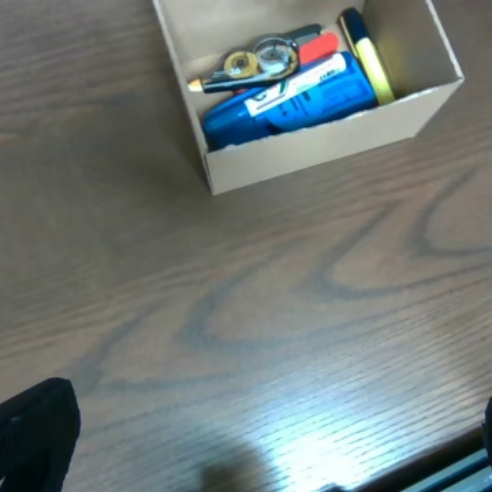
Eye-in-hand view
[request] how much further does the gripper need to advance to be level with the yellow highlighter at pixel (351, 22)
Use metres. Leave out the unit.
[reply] 0.379
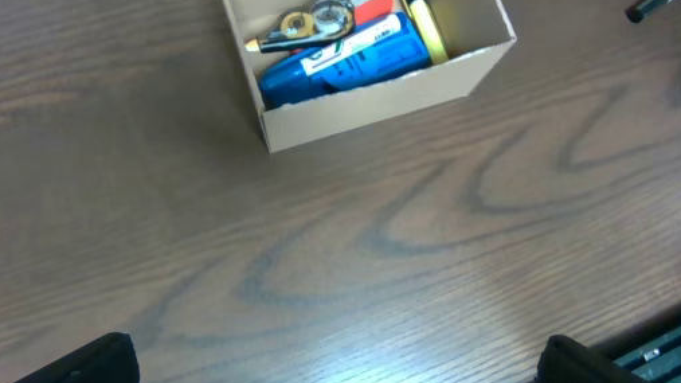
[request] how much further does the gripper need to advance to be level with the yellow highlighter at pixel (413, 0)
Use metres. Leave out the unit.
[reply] 0.365
